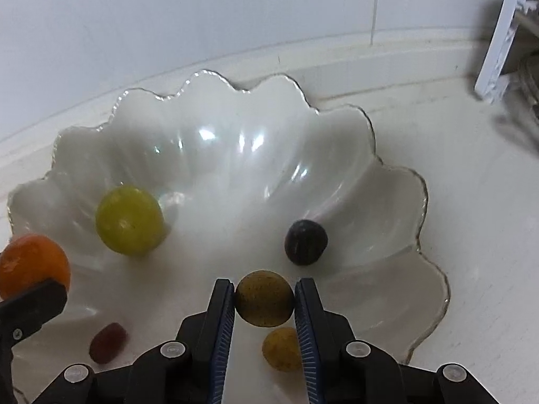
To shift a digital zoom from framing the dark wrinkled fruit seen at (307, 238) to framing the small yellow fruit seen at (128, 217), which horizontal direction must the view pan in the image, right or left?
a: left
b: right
a: left
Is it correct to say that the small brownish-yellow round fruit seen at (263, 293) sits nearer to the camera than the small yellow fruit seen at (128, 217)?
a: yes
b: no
a: yes
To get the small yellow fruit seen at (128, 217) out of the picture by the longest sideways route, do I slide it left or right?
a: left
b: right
b: right
